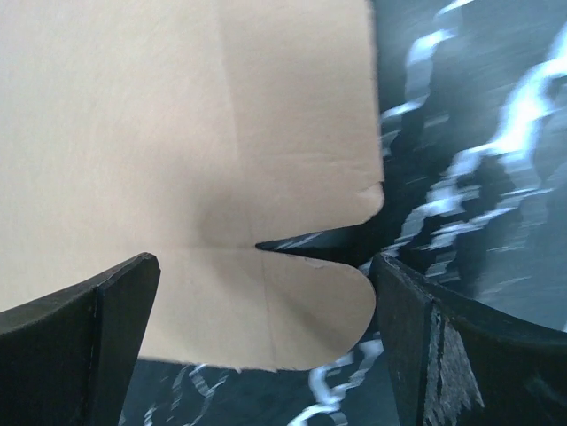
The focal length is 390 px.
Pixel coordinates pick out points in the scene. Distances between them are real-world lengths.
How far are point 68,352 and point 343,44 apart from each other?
12.5cm

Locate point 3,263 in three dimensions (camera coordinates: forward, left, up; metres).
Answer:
(0.230, 0.170, -0.030)

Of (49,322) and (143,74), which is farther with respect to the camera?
(143,74)

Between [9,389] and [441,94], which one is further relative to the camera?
[441,94]

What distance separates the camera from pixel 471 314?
0.085 m

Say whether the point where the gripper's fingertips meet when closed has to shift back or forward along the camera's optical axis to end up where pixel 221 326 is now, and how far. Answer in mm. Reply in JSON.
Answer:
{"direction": "forward", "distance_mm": 39}

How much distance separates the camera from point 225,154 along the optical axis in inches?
6.38

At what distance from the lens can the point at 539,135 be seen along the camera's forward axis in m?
0.124

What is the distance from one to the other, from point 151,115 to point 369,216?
0.103 metres

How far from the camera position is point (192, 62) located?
0.156 metres

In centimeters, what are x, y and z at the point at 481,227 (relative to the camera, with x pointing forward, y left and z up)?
(13.7, -7.1, -0.5)

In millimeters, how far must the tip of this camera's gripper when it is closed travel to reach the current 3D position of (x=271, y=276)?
23

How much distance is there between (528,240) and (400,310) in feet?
0.187

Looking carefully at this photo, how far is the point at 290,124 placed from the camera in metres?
0.149

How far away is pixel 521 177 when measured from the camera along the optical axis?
129 millimetres

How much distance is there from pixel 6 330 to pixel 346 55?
0.126 m

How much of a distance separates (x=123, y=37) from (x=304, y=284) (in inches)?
5.15

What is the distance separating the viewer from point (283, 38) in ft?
0.465

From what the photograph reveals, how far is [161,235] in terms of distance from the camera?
18.4 cm

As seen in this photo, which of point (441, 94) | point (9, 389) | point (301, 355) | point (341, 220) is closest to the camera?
point (9, 389)

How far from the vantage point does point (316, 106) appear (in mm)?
144

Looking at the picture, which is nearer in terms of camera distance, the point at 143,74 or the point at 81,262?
the point at 143,74

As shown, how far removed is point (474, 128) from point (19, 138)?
0.214 meters

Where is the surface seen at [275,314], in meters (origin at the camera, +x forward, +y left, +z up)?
(0.175, 0.004, -0.046)

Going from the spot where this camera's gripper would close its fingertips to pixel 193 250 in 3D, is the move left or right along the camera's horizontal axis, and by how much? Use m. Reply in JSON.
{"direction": "left", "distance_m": 0.034}

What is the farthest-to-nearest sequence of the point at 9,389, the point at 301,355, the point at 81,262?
1. the point at 81,262
2. the point at 301,355
3. the point at 9,389

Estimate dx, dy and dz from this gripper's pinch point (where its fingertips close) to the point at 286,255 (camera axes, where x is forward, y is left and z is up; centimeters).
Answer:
(1.6, -1.0, 0.1)
